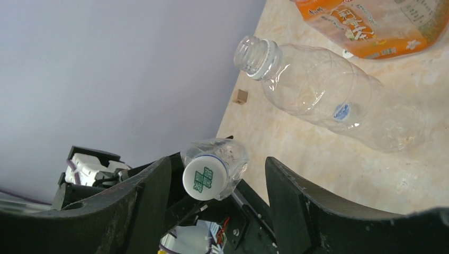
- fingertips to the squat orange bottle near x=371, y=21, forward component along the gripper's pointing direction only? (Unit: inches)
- 6.5 inches.
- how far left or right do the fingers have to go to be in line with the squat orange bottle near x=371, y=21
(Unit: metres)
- 0.163 metres to the right.
